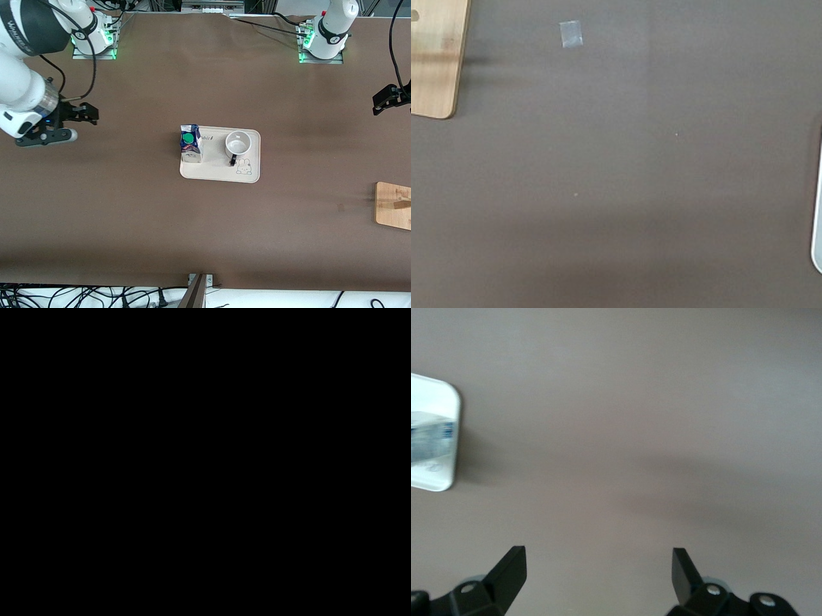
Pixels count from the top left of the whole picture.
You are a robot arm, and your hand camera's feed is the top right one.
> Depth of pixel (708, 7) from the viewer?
557 mm.
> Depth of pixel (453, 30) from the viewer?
547 mm.
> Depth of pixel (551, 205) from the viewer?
573 mm.
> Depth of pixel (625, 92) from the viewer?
564 mm.
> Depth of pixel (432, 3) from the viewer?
545 mm.
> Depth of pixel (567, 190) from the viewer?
572 mm.
